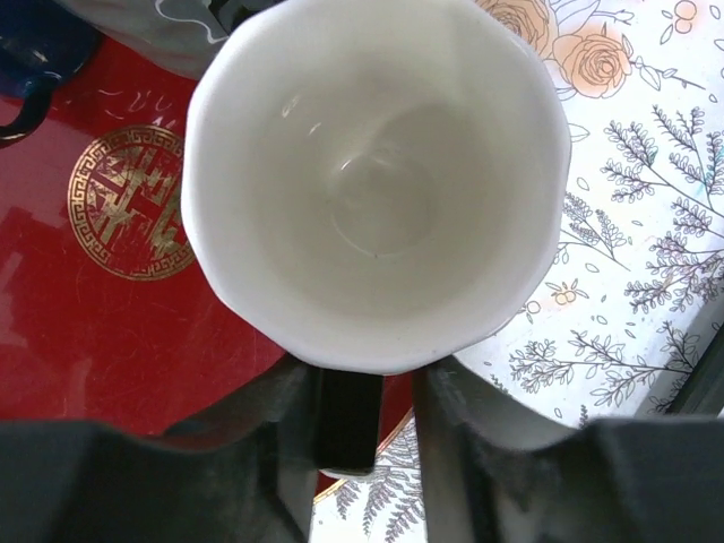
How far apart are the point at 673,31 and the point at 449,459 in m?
0.224

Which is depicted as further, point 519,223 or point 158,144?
point 158,144

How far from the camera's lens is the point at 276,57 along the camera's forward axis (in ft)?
0.340

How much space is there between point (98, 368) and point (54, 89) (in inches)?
4.88

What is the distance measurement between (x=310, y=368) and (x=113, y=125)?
0.176m

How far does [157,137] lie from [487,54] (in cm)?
16.9

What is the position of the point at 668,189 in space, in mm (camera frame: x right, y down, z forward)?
(133, -36, 208)

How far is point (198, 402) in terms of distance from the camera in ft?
0.745

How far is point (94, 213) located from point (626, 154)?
239mm

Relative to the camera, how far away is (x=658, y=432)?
0.106ft

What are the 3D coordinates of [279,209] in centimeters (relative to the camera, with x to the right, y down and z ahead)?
(-1.9, -1.5, 11.6)

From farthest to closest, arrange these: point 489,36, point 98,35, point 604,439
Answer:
point 98,35, point 489,36, point 604,439

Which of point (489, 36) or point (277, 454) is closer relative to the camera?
point (277, 454)

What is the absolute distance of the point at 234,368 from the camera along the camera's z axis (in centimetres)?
22.5

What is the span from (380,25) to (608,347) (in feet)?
0.582

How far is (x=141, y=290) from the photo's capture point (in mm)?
226

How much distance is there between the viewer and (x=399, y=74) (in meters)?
0.109

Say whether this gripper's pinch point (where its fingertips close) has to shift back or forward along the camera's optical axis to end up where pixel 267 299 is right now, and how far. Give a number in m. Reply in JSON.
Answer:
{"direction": "back", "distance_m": 0.042}

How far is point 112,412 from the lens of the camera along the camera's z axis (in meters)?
0.230

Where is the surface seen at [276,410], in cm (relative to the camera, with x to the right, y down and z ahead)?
(-1.4, 2.4, 8.3)

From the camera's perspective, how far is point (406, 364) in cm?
10.4

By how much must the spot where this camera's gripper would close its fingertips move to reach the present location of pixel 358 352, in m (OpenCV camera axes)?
(-0.003, -0.003, -0.044)

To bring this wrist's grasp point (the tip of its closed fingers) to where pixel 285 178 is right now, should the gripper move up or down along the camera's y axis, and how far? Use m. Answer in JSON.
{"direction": "up", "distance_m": 0.042}

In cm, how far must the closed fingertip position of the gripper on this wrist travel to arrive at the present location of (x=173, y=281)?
11.7

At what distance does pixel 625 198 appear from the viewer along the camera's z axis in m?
0.210

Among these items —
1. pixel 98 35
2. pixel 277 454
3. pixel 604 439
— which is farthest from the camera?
pixel 98 35

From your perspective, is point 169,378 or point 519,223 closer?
point 519,223
